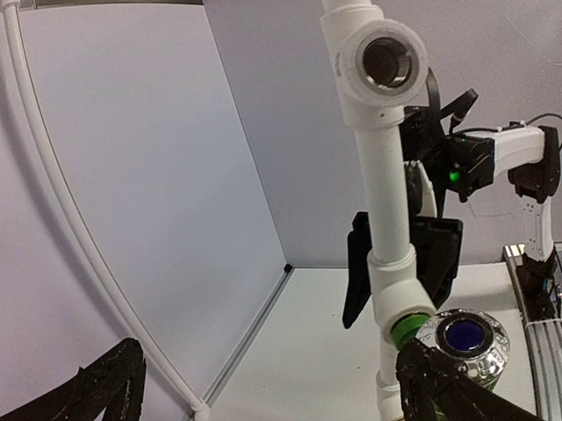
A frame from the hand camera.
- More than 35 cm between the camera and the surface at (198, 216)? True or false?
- true
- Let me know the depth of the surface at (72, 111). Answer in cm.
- In camera coordinates, the surface at (72, 111) has a depth of 42 cm.
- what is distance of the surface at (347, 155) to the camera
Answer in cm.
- The surface at (347, 155) lies at roughly 80 cm from the camera.
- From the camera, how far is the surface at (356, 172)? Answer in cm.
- The surface at (356, 172) lies at roughly 81 cm from the camera.
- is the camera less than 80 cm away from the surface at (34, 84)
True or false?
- true
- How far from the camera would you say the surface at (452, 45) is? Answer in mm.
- The z-distance from the camera to the surface at (452, 45) is 549 mm.
